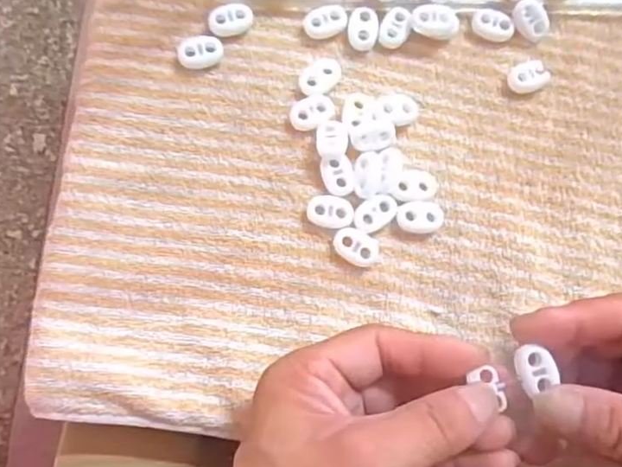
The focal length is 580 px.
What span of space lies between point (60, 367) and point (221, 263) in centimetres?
8.6

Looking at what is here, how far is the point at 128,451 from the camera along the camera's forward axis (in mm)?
279

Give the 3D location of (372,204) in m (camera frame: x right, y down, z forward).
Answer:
(0.030, -0.014, 0.282)

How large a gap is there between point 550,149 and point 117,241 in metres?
0.22

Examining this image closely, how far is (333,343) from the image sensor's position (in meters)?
0.23

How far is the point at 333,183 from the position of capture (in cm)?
28.3

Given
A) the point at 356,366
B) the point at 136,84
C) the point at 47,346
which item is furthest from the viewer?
the point at 136,84

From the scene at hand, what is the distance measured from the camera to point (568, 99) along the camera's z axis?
305 millimetres

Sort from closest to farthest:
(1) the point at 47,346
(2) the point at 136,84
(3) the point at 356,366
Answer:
(3) the point at 356,366, (1) the point at 47,346, (2) the point at 136,84

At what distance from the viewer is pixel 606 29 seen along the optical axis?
0.32 m

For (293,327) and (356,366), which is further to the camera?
(293,327)

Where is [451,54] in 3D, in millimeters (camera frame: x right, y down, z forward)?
(73, -93, 305)

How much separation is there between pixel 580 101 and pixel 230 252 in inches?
7.75

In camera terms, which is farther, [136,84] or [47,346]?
[136,84]

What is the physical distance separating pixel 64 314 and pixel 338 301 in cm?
12.7

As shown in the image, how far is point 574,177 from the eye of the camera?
0.30 meters

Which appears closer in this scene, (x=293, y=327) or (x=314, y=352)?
(x=314, y=352)

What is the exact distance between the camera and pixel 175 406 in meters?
0.26

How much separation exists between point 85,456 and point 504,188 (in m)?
0.25

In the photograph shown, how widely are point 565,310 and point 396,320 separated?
0.08 metres

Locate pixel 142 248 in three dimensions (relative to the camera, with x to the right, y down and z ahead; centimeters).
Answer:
(-8.0, 0.7, 27.4)

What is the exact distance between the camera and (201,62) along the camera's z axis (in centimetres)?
28.9

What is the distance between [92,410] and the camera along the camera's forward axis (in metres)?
0.26
